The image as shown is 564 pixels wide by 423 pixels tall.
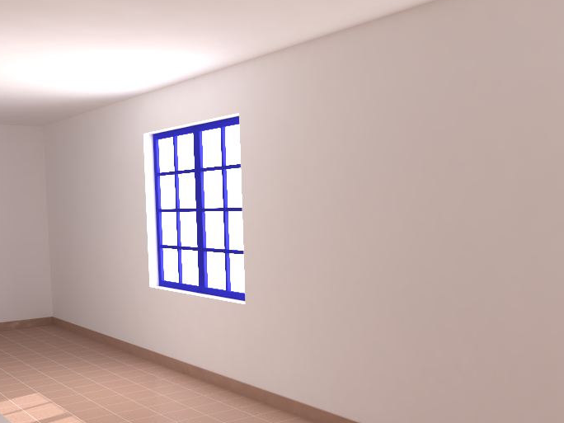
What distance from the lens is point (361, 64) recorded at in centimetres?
434

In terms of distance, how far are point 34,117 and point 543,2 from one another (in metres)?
6.50

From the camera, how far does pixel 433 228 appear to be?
12.8 ft

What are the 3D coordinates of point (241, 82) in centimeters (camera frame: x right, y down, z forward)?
(-30, -95, 546)

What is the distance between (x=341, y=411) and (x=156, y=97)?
3.43m

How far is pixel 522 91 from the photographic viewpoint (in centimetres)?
340

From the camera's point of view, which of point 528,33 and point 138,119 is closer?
point 528,33

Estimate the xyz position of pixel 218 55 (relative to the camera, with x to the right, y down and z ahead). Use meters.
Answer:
(-0.44, -1.08, 5.17)

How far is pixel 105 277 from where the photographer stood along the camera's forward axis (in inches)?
309

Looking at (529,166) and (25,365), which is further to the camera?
(25,365)

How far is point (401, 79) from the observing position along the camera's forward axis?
4.07 m

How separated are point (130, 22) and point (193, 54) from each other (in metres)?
0.91

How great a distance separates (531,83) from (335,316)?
195cm

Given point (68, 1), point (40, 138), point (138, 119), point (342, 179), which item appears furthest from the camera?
point (40, 138)

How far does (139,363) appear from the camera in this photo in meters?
6.88

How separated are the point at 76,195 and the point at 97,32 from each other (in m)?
4.33

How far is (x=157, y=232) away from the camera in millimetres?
6977

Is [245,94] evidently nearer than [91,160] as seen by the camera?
Yes

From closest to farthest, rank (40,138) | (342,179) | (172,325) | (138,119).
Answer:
(342,179)
(172,325)
(138,119)
(40,138)

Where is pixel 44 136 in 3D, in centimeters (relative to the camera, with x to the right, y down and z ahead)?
(-295, -93, 935)

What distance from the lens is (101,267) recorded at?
26.1 feet

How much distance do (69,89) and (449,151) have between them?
3.93m

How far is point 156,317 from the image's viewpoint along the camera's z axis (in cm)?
684
